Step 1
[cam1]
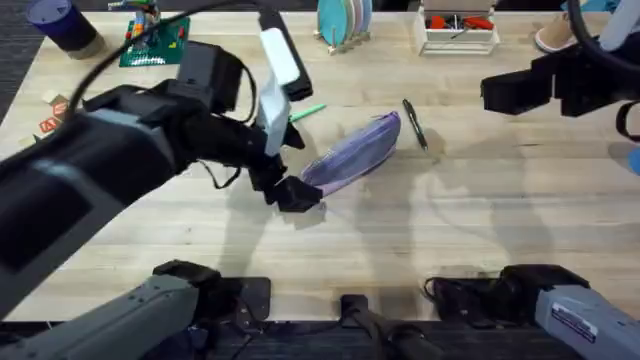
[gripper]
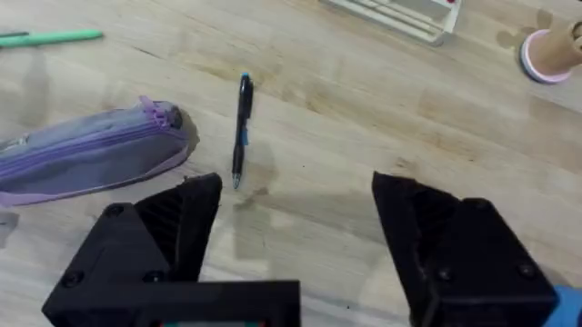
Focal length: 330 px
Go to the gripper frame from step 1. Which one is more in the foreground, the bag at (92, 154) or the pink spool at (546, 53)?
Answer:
The bag, it seems.
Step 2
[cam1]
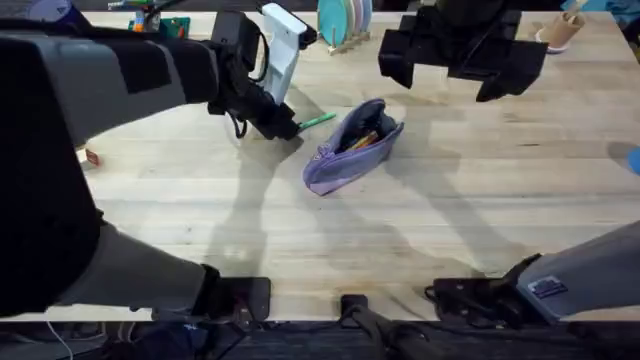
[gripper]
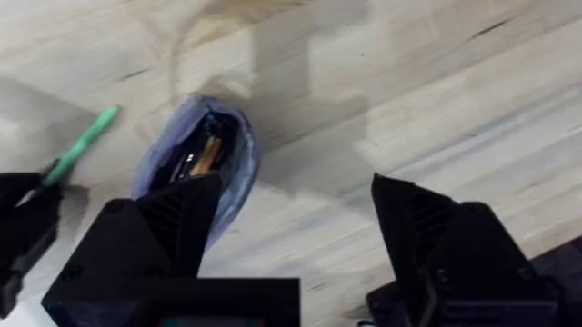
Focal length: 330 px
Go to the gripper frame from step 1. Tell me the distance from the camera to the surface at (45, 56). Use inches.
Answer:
The depth is 16.0 inches.
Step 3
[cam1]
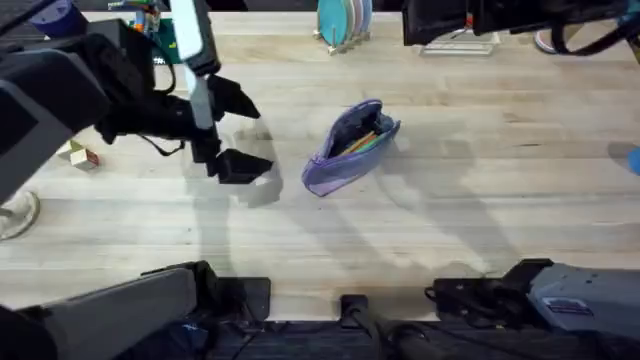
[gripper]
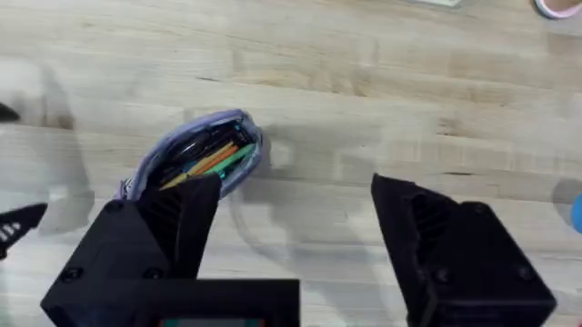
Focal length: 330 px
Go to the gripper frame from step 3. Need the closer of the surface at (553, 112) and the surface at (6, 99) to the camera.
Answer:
I'd say the surface at (6, 99).
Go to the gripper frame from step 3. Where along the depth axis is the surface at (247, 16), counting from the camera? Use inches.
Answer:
Estimated at 18.9 inches.
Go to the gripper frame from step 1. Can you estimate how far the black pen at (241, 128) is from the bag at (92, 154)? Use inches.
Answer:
About 6.5 inches, straight-line.
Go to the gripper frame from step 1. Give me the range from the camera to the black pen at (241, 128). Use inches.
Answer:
It's roughly 16.5 inches from the lens.
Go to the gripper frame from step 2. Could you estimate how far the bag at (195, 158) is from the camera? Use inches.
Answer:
That's 13.5 inches.
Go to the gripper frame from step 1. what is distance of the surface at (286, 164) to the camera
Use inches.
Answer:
It's roughly 16.8 inches from the lens.
